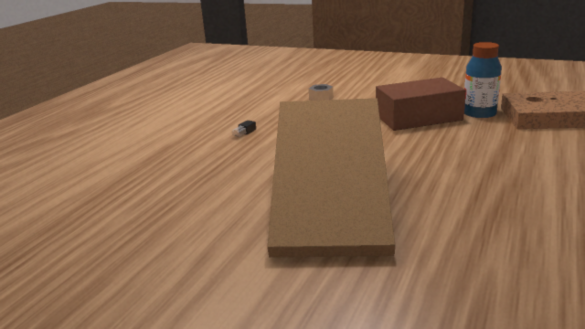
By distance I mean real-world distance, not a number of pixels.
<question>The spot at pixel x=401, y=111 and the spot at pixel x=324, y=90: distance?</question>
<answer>0.157 m</answer>
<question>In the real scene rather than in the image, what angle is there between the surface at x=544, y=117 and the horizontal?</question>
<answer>88 deg</answer>
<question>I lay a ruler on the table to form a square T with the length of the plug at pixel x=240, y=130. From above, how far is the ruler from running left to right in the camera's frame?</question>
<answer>35 deg</answer>
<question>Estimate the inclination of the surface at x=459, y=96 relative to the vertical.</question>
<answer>0 deg</answer>
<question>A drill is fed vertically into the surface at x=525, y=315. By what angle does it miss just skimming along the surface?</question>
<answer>90 deg</answer>
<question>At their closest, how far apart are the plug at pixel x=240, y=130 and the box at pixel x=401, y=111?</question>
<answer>0.163 m</answer>
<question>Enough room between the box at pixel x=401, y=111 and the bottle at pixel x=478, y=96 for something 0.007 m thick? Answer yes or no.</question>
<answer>yes</answer>
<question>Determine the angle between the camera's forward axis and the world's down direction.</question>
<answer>65 deg</answer>
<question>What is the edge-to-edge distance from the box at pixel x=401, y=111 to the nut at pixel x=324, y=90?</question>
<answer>0.091 m</answer>
